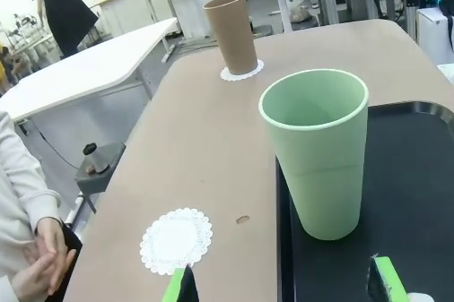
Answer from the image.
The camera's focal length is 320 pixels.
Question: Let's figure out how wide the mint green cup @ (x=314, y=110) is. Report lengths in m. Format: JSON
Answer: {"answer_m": 0.073}

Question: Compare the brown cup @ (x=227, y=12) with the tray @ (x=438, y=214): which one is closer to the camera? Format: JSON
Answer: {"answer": "tray"}

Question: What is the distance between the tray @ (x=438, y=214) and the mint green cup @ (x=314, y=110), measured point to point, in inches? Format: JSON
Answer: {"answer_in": 7.1}

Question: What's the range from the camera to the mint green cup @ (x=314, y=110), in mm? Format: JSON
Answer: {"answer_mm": 300}

